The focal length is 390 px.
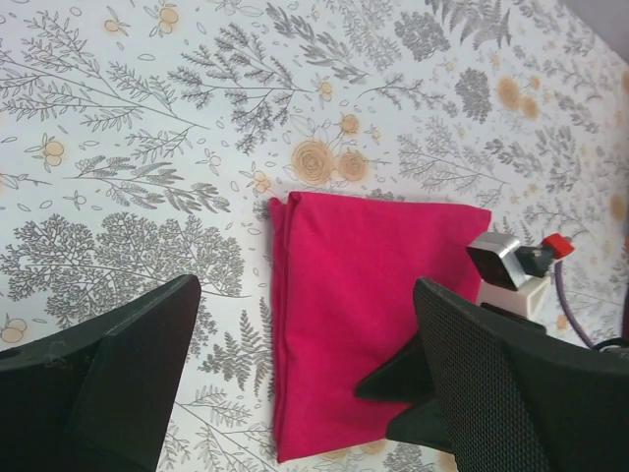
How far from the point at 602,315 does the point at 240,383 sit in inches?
20.07

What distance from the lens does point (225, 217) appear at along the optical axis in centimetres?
29.9

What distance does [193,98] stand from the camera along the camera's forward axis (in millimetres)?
292

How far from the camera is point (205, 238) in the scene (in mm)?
291

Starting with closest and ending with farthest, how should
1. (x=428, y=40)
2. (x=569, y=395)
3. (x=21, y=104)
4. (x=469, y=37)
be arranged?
1. (x=569, y=395)
2. (x=21, y=104)
3. (x=428, y=40)
4. (x=469, y=37)

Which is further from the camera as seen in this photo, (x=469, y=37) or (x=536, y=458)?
(x=469, y=37)

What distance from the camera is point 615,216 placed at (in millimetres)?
549

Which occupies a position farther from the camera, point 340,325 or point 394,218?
point 394,218

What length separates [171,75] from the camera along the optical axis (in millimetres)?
286

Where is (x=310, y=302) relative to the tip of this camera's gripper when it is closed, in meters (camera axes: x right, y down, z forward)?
(0.004, 0.031, 0.150)

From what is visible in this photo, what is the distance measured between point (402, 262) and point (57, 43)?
1.010 ft

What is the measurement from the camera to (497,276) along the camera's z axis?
30.8 cm

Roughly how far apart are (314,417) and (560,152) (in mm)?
457

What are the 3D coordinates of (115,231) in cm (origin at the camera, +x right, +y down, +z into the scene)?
(-13.2, -0.6, 26.4)

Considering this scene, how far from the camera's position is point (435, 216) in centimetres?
35.3

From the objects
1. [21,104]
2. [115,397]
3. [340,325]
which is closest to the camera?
[115,397]

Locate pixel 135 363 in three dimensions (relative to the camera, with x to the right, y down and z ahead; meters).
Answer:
(-0.044, 0.031, 0.097)

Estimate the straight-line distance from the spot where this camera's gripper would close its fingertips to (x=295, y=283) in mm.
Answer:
147

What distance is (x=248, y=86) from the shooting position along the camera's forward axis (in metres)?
0.313

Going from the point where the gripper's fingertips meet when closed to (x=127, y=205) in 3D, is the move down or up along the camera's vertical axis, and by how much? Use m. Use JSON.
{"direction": "up", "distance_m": 0.042}

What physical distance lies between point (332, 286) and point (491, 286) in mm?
138

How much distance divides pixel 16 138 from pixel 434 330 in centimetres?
27.2

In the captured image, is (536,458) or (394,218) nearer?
(536,458)

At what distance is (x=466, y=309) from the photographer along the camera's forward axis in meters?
0.106

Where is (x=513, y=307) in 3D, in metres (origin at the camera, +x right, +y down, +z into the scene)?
(0.164, 0.054, 0.303)

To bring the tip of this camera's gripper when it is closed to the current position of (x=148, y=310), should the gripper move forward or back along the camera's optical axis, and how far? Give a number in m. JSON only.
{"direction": "back", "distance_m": 0.044}

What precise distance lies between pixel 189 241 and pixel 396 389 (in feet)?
0.677
